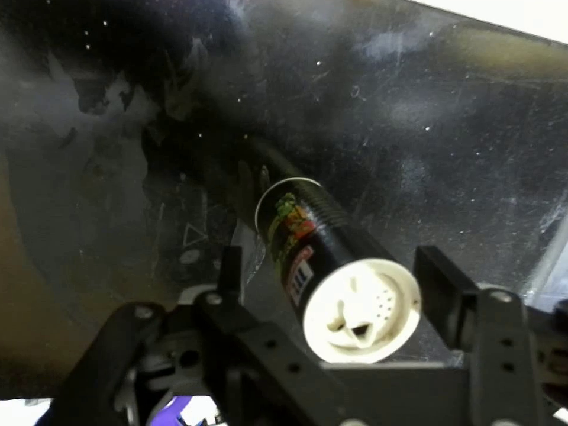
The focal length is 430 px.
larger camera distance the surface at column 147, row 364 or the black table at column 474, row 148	black table at column 474, row 148
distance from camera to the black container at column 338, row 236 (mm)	155
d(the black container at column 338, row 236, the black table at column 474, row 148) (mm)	116
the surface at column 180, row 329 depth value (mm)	114
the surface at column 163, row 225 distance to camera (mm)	198
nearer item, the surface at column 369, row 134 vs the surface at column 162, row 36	surface at column 162, row 36
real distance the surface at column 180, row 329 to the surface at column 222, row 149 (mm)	99
